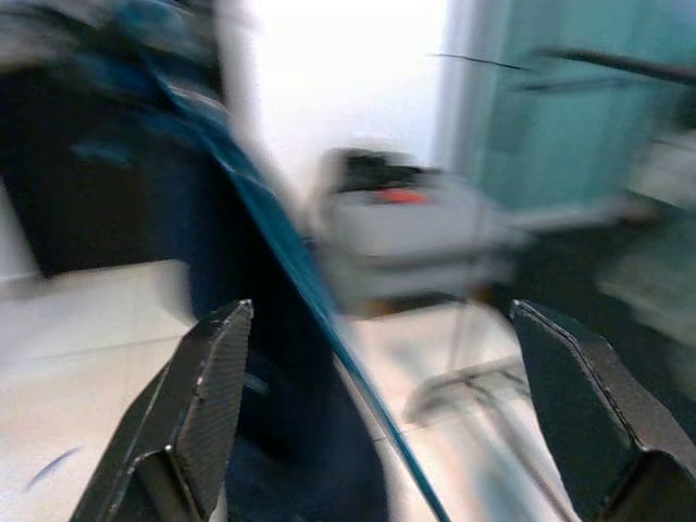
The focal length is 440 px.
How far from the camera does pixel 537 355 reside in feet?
0.320

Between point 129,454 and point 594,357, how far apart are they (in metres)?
0.080

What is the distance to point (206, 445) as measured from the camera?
0.076 metres

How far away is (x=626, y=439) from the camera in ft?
0.222

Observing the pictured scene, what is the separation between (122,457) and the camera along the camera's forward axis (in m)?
0.063

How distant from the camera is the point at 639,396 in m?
0.073

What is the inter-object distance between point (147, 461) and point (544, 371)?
0.254 ft

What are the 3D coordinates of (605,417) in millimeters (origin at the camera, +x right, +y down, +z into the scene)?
(43, 27, 73)

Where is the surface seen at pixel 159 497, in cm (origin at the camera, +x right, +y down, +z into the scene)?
(-2.8, 3.6, 6.6)

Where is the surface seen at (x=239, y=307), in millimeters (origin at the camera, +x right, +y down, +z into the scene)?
(-24, 11, 100)

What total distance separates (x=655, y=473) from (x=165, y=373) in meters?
0.081

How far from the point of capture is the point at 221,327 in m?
0.091

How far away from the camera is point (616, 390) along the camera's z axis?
0.074m

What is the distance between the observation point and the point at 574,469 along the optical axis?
8.0cm

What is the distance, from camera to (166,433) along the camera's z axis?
0.223ft
